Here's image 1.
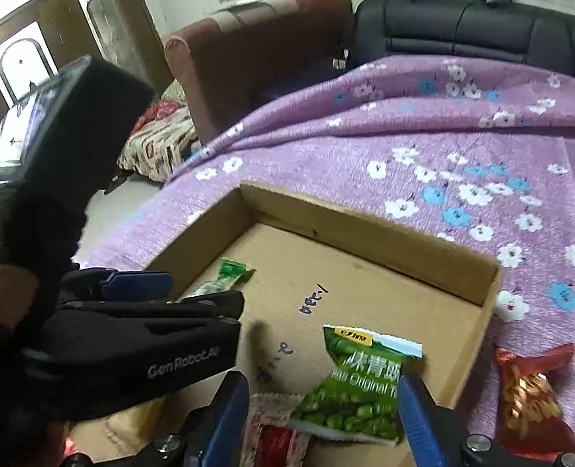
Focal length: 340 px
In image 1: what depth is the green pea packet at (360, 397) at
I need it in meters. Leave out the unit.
0.124
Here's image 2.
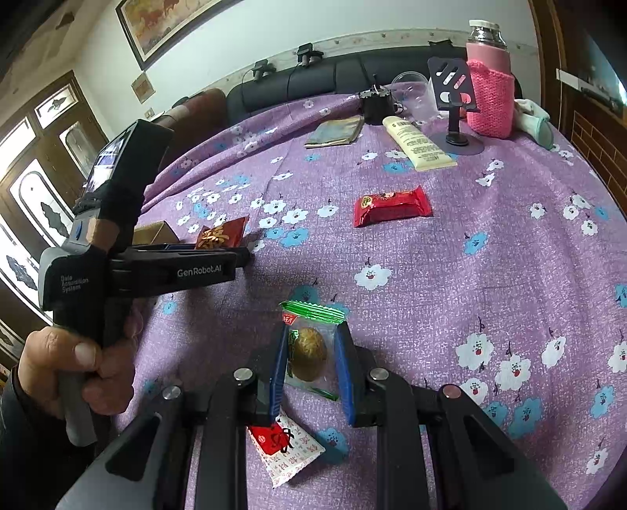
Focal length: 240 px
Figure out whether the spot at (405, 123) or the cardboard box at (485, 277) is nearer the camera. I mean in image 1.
cardboard box at (485, 277)
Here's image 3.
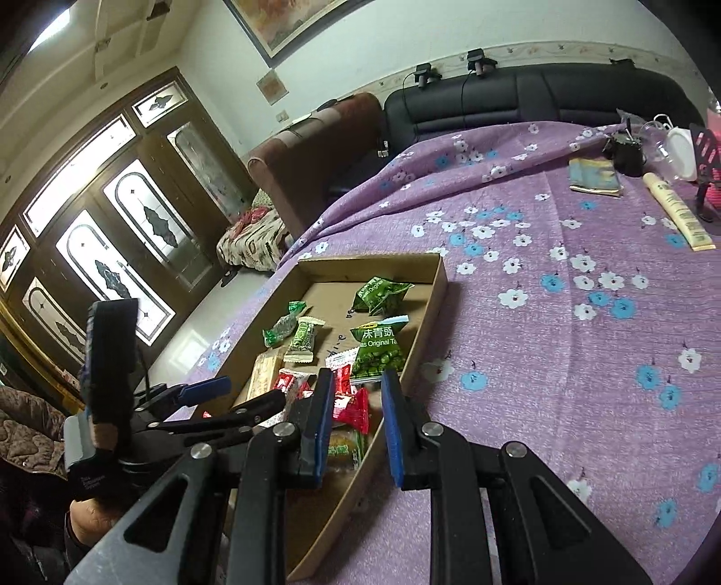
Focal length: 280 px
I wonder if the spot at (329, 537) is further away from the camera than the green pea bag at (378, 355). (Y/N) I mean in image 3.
N.
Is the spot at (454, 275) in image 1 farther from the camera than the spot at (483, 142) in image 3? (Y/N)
N.
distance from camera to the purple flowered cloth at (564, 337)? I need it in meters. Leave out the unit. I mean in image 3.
0.171
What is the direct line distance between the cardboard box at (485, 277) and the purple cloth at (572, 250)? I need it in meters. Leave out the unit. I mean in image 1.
0.095
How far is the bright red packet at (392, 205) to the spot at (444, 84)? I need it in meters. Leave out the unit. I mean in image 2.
0.203
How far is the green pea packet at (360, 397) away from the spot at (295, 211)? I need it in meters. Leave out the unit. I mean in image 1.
0.142
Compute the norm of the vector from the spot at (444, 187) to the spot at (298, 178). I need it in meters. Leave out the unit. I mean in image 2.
0.171
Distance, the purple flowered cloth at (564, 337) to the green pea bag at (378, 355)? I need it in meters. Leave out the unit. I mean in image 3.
0.151
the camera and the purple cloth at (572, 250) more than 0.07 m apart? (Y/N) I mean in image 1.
Y.
